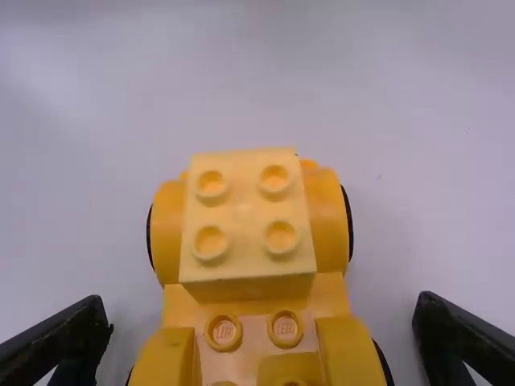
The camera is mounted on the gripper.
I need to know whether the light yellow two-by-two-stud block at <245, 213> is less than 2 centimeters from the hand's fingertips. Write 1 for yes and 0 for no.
0

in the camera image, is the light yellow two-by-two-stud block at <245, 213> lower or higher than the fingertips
higher

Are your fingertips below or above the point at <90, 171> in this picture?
below

